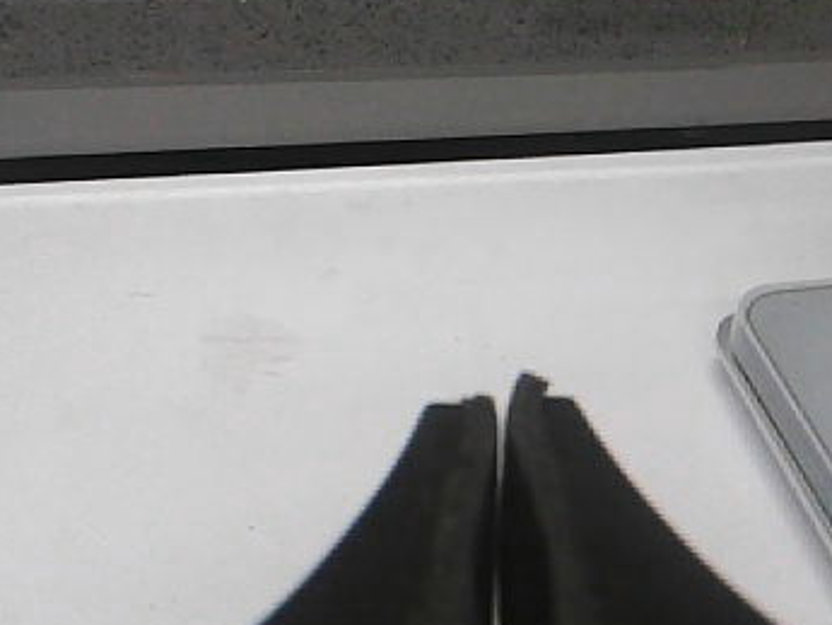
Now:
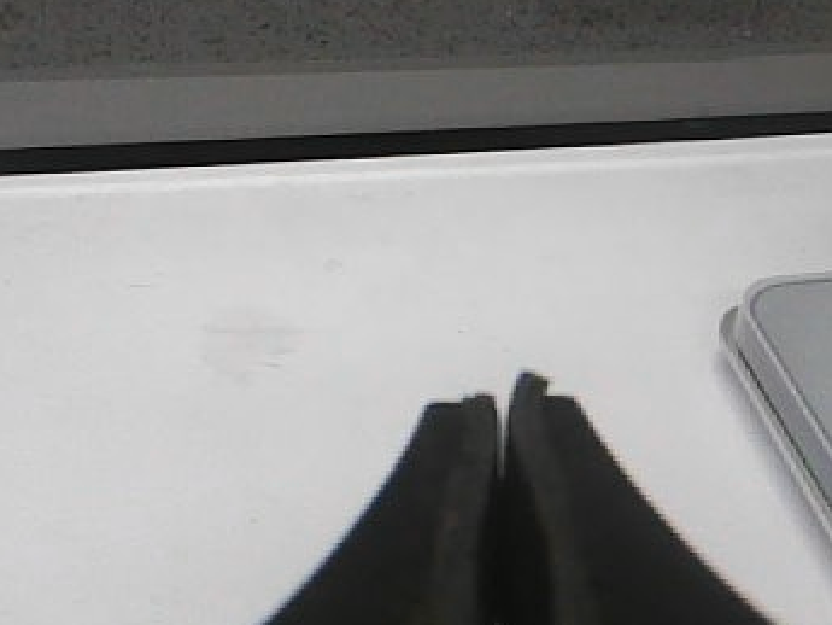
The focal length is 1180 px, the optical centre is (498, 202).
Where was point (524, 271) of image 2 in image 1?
[521, 279]
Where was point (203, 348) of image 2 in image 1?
[201, 356]
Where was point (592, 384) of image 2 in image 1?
[590, 387]
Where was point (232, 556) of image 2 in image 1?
[230, 563]
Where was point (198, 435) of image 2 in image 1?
[197, 443]
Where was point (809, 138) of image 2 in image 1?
[805, 146]
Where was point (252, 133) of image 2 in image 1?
[250, 142]
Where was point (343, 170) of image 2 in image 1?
[341, 178]
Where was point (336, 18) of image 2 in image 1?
[334, 27]
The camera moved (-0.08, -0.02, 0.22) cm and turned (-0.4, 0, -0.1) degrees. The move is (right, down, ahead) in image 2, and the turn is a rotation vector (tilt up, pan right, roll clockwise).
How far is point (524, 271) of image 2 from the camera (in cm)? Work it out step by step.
In image 1: (521, 279)
Lens distortion: small
With the camera's turn undone = (521, 279) rotated by (0.4, 0, 0.1) degrees = (521, 271)
Shift in x = 521 - 524 = -3 px, too small to triangulate
Depth: about 52.8 cm
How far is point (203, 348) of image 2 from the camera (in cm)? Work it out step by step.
In image 1: (201, 356)
Lens distortion: small
With the camera's turn undone = (201, 356) rotated by (0.4, 0, 0.1) degrees = (201, 347)
Shift in x = 201 - 203 = -2 px, too small to triangulate
Depth: about 47.3 cm
